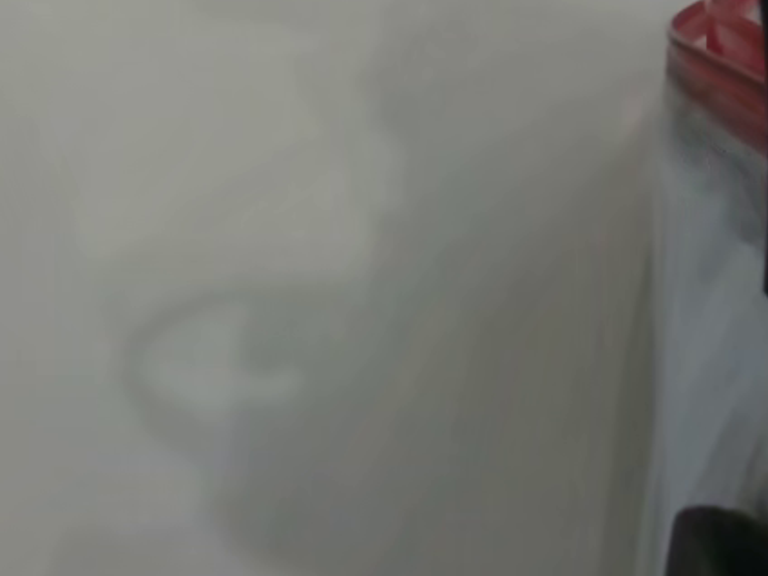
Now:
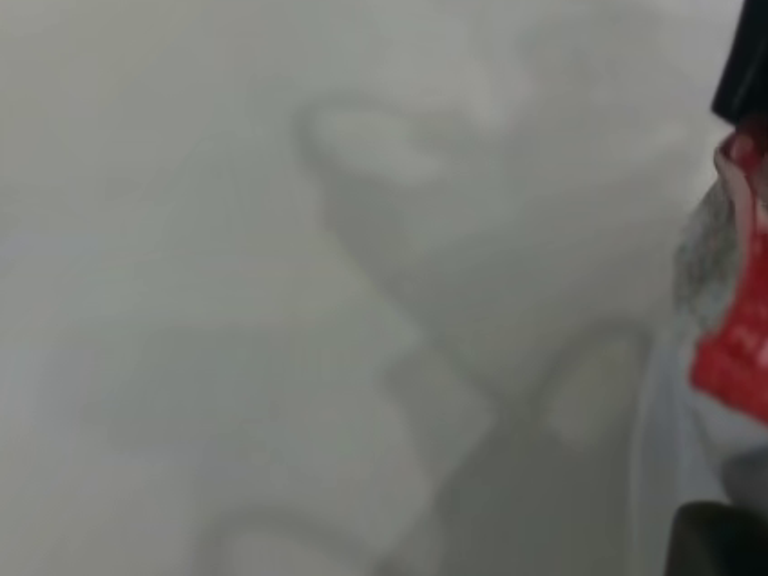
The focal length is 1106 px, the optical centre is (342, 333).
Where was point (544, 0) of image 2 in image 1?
out of view
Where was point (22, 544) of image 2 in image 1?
out of view
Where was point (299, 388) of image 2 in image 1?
[131, 533]
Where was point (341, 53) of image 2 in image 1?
[94, 99]
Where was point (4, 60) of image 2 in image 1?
out of view
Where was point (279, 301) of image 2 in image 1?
[87, 434]
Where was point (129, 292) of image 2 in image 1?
out of view
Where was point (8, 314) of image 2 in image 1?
out of view
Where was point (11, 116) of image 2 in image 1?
out of view
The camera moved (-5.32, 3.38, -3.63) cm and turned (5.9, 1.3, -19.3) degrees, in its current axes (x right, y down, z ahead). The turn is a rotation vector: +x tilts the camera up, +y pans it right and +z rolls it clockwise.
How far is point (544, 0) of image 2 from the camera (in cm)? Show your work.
In image 1: out of view, so can't triangulate
Depth by eye ≈ 38.1 cm
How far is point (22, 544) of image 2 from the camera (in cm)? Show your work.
In image 1: out of view, so can't triangulate
Depth by eye ≈ 22.2 cm
